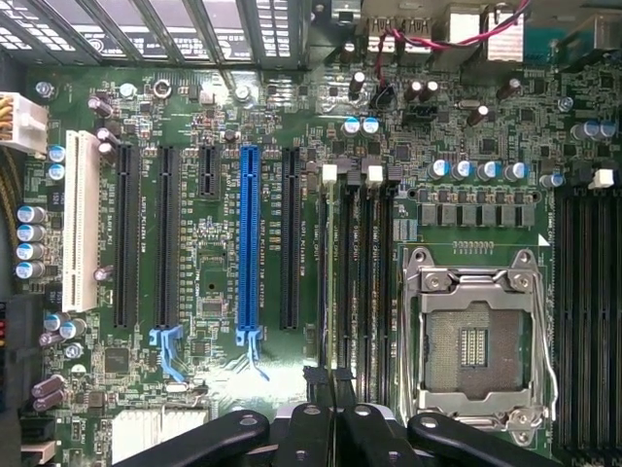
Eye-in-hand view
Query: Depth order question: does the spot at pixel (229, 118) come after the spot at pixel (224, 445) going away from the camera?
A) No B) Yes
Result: B
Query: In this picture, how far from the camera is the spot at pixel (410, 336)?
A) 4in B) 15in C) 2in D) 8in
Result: D
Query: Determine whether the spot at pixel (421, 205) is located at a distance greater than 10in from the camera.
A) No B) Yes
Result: A
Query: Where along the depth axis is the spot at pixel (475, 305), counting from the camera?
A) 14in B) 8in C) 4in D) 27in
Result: B
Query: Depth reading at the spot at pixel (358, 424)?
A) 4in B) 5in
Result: A
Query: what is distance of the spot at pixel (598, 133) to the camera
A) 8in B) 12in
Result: A
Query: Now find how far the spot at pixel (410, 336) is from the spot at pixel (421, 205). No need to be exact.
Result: 3in
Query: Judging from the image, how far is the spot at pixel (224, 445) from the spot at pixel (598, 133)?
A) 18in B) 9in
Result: B
